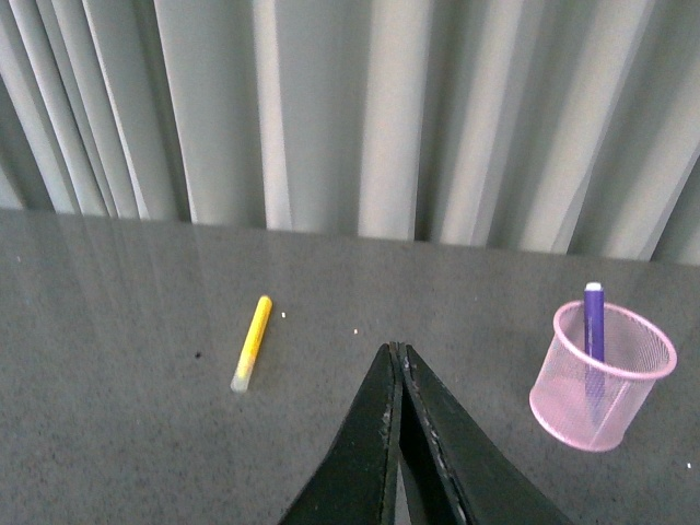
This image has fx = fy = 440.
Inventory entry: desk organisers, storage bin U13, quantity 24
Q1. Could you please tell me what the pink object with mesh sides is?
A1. It is a pink mesh cup, of the kind used to hold pens.

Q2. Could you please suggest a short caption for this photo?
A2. A gripper reaches over a dark tabletop with writing tools before a grey curtain.

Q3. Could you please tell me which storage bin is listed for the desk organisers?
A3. The desk organisers are listed in storage bin U13.

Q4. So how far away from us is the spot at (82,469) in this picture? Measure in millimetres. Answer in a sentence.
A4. The range from the camera to the spot at (82,469) is 333mm.

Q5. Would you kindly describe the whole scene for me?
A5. A dark, speckled surface stretches out in front of a pale grey curtain. A yellow marker-like stick lies on it, and a pink mesh cup holding a purple pen stands to the right. The dark tips of a gripper reach in from the bottom of the view.

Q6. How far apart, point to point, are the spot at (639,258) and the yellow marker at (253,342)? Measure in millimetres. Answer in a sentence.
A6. The spot at (639,258) and the yellow marker at (253,342) sit about 586mm from each other.

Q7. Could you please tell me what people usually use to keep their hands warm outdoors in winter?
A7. Gloves or mittens

